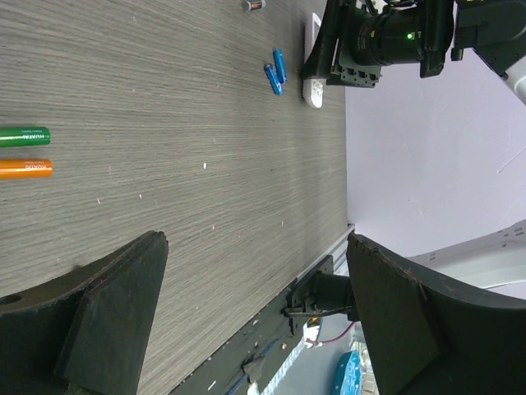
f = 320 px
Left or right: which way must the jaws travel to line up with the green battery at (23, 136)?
left

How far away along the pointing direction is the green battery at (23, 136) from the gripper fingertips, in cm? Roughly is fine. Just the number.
5

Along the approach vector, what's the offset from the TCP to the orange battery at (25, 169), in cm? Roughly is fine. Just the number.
4

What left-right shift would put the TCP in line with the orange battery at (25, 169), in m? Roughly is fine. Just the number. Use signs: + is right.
-0.12

